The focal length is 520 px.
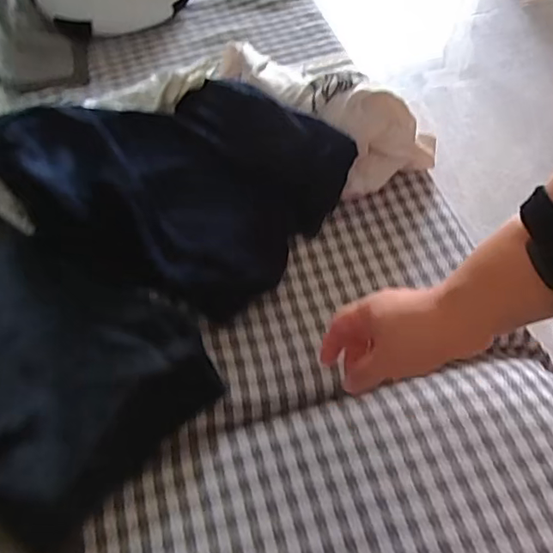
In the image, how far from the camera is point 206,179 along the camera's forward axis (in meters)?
0.58

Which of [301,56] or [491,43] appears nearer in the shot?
[301,56]

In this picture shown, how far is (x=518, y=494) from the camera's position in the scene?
0.46 metres

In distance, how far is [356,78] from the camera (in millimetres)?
780

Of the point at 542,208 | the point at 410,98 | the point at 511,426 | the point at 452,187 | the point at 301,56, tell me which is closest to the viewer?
the point at 542,208

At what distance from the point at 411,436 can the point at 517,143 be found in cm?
106.4

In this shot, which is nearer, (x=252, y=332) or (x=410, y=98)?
(x=252, y=332)

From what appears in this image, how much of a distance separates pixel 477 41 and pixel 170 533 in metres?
1.60

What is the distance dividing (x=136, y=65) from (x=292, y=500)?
693mm

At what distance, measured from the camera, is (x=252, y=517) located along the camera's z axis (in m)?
0.46

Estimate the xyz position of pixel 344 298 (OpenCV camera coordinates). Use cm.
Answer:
(7.4, 2.3, 56.9)

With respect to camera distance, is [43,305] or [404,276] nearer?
[43,305]

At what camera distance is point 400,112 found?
0.61 meters

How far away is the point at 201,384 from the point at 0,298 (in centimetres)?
19.7

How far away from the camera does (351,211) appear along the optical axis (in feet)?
2.09

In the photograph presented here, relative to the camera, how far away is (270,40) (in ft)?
2.81

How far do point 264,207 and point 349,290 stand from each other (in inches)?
5.32

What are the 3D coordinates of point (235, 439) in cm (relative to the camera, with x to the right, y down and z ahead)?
(-3.9, 15.5, 50.2)

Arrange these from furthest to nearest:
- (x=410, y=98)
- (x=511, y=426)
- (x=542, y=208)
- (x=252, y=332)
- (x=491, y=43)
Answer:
(x=491, y=43) → (x=410, y=98) → (x=252, y=332) → (x=511, y=426) → (x=542, y=208)

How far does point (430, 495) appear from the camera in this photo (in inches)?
18.17

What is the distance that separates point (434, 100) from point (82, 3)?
0.93 meters

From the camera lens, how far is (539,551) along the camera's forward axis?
440 millimetres

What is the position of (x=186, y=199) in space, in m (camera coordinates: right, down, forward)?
(-0.100, -0.086, 0.573)
